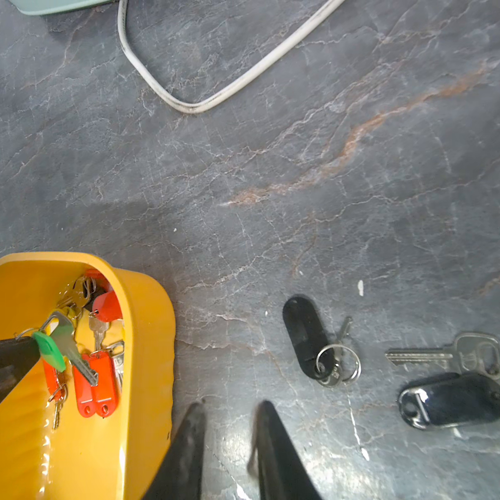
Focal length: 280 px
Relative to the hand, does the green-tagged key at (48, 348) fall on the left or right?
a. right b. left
b
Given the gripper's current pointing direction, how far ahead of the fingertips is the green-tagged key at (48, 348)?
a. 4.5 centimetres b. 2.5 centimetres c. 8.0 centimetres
c
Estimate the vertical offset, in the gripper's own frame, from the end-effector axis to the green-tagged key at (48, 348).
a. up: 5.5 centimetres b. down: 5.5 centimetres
b
